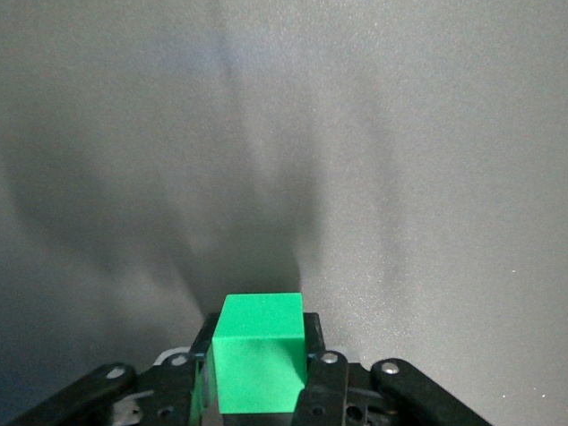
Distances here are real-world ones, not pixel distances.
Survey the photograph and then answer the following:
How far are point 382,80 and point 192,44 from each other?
3.25 inches

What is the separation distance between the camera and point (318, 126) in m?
0.156

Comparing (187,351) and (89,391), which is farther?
(187,351)

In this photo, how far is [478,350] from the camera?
186 millimetres

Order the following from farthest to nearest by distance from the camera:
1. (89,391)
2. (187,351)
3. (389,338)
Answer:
(389,338) → (187,351) → (89,391)

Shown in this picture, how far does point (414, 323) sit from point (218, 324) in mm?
104

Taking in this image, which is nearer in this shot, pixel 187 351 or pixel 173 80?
pixel 187 351

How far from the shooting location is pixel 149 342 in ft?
0.586

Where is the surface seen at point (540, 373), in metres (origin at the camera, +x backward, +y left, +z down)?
(-0.191, -0.143, 0.090)

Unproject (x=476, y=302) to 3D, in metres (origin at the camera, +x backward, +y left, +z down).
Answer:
(-0.179, -0.100, 0.047)

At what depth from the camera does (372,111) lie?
15.5 centimetres

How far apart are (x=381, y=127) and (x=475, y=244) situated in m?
0.077

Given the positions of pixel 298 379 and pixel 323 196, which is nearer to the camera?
pixel 298 379

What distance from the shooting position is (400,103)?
6.07 inches

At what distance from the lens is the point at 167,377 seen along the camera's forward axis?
107 millimetres

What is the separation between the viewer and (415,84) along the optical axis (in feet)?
0.500

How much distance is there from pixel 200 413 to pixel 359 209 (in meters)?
0.107

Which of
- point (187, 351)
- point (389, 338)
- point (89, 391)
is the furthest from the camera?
point (389, 338)

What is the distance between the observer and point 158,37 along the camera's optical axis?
144mm

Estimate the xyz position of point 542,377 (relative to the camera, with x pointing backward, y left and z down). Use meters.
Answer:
(-0.191, -0.145, 0.092)

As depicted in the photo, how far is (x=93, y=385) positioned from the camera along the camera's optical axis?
0.103 meters

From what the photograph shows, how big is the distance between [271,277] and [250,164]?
57mm

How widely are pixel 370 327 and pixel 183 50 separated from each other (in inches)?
6.27
